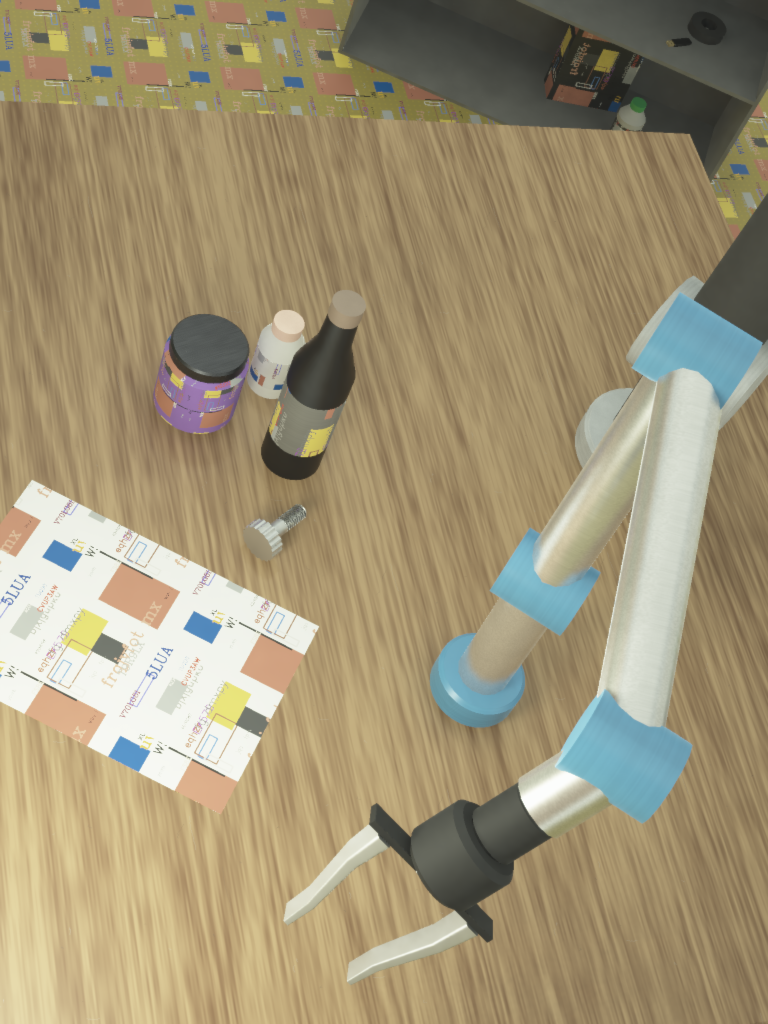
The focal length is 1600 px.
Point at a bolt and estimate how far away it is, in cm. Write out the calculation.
Position in the image: (270, 534)
Edges: (250, 549), (304, 508)
Apparent size = √((304 - 250)² + (549 - 508)²) = 68 px
True size ≈ 6.5 cm
Depth = focal length × true size / apparent size = 1600 × 6.5 / 68 = 152.9 cm
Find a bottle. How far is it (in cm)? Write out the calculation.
Position in the image: (314, 393)
Edges: (287, 373), (347, 395)
Apparent size = √((347 - 287)² + (395 - 373)²) = 64 px
True size ≈ 5.8 cm
Depth = focal length × true size / apparent size = 1600 × 5.8 / 64 = 145.0 cm
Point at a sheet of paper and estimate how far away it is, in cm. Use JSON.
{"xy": [138, 647], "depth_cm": 140.7}
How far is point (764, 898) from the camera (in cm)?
143.8
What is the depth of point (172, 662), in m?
1.408
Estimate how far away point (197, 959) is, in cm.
127.0
